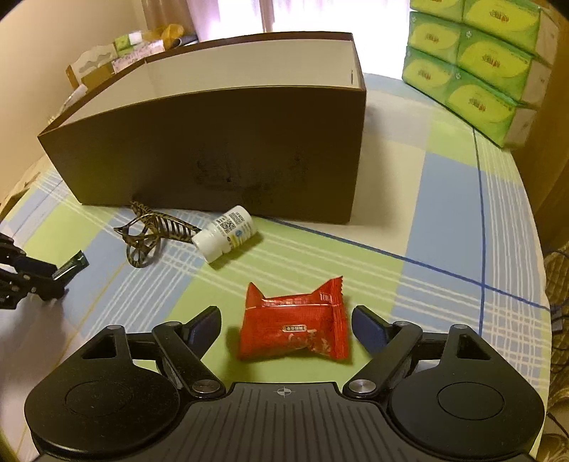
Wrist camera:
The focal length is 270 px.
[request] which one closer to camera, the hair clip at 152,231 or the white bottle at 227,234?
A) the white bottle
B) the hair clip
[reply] A) the white bottle
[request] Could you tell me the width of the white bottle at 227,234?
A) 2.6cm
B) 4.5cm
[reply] A) 2.6cm
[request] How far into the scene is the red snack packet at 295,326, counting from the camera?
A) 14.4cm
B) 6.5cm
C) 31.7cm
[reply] A) 14.4cm
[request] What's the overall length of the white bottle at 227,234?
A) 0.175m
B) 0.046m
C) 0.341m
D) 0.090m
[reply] B) 0.046m
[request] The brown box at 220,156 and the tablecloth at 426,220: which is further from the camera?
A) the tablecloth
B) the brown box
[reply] A) the tablecloth
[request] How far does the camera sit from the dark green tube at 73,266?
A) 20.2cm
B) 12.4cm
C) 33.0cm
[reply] A) 20.2cm
